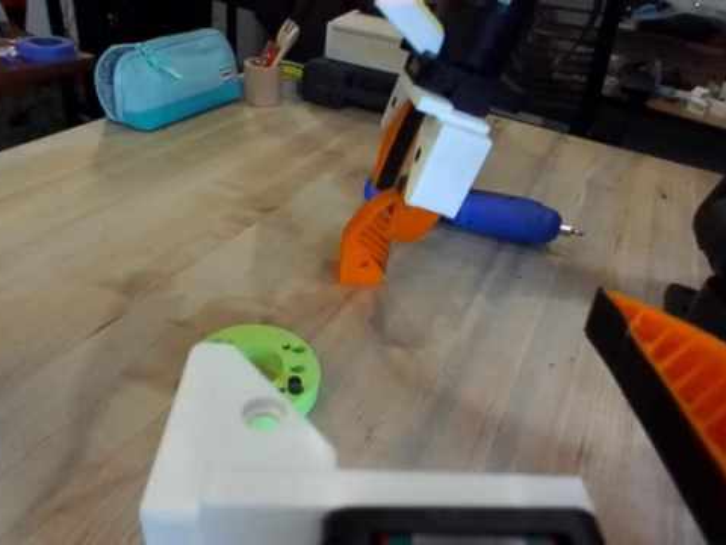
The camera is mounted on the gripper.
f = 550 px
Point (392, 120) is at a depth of 16 in.
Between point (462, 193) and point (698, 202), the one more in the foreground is point (462, 193).
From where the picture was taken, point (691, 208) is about 28 in away.
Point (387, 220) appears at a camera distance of 17 in.
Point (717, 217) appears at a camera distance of 15 in.
